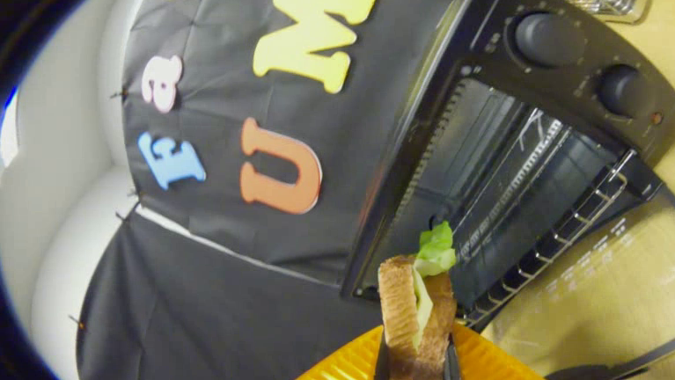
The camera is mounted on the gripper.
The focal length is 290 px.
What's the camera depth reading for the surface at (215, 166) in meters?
roughly 1.082 m
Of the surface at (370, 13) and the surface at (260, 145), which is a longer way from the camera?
the surface at (260, 145)
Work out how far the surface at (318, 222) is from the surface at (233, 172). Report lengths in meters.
roughly 0.392 m
